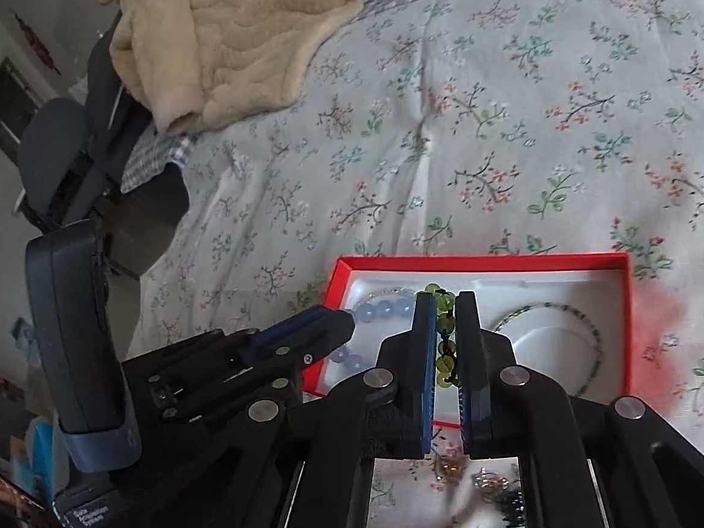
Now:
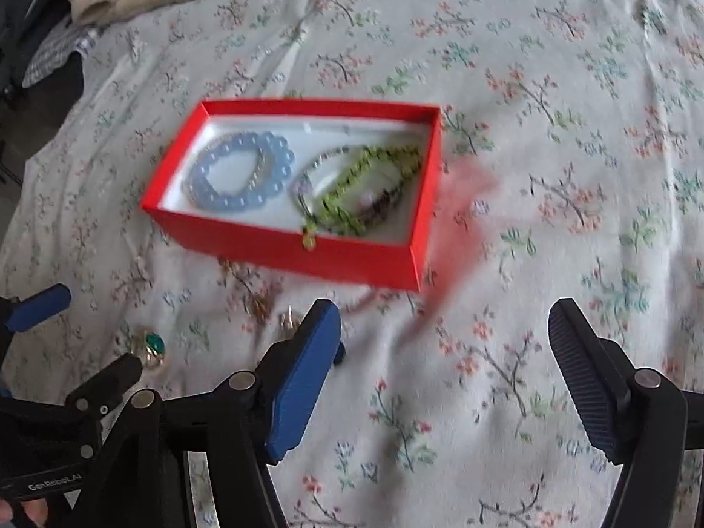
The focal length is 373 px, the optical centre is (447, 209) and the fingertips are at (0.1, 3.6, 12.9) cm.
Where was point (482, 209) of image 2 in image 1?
[672, 341]
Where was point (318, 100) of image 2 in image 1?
[483, 256]
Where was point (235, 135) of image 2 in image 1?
[390, 290]
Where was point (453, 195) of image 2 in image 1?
[641, 329]
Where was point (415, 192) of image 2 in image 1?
[615, 358]
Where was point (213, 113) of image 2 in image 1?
[358, 269]
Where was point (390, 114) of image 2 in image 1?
[572, 267]
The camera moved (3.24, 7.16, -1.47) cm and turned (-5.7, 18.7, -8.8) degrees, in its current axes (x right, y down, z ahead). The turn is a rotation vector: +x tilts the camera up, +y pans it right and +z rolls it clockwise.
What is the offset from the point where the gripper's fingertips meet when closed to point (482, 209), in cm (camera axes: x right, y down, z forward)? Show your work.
In image 1: (672, 341)
Lens distortion: too large to triangulate
Estimated depth ≈ 23.1 cm
Right of the camera = (x - centre x) · depth / focal length = (482 - 447) · 23.1 / 373 = 2.2 cm
Down from the camera = (y - centre y) · depth / focal length = (209 - 209) · 23.1 / 373 = 0.0 cm
Offset = (right, down, depth) - fingertips = (2.2, 0.0, 23.1) - (0.1, 3.6, 12.9) = (2.1, -3.6, 10.2) cm
Is that point where the fingertips would close? no
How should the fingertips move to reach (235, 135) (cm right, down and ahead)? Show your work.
In image 1: (390, 290)
Lens distortion: too large to triangulate
Estimated depth ≈ 22.0 cm
Right of the camera ≈ -14.4 cm
Down from the camera ≈ -5.0 cm
Offset = (right, down, depth) - fingertips = (-14.4, -5.0, 22.0) - (0.1, 3.6, 12.9) = (-14.5, -8.6, 9.1) cm
Is that point where the fingertips would close? no
